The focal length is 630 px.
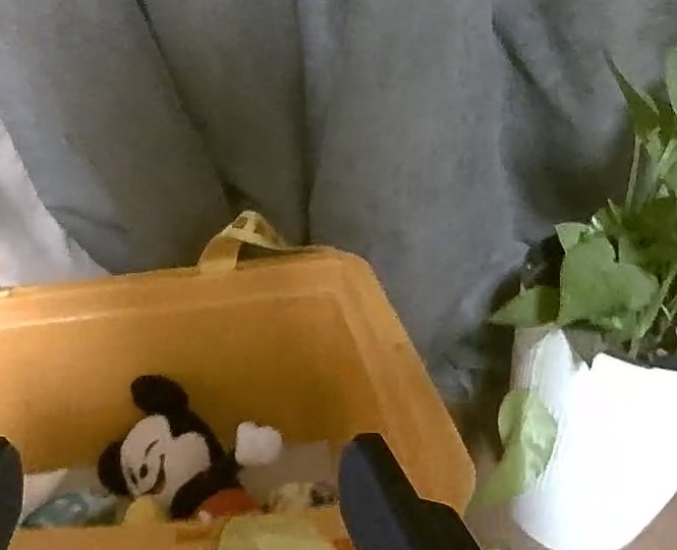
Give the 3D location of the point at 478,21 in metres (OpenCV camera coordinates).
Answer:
(0.078, -0.127, 0.299)

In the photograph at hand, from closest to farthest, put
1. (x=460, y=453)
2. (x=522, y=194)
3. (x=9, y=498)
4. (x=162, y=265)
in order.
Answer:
(x=9, y=498) → (x=460, y=453) → (x=162, y=265) → (x=522, y=194)

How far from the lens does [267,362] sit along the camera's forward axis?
365 millimetres

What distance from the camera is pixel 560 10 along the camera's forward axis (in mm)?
344

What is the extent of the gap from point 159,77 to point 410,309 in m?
0.207

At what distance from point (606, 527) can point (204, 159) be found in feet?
1.045

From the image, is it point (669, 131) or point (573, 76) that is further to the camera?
point (573, 76)

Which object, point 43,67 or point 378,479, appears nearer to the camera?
point 378,479

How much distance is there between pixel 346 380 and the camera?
1.126 feet

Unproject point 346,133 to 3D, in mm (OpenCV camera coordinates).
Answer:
(6, -75, 332)

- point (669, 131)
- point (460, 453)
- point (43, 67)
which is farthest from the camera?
point (43, 67)

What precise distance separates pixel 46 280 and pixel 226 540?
0.296 m

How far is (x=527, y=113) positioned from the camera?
1.330ft

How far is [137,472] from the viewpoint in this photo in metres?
0.319

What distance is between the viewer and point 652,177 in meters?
0.283

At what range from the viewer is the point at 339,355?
353 millimetres

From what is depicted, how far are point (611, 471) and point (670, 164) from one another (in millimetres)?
148

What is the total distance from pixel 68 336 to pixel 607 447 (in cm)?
29.3

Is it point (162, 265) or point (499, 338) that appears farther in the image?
point (499, 338)

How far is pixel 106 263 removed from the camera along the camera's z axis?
0.454m

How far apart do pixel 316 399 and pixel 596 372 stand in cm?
18.5

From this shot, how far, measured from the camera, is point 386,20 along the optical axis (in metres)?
0.282

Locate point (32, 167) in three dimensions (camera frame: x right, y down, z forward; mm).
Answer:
(-218, -79, 408)
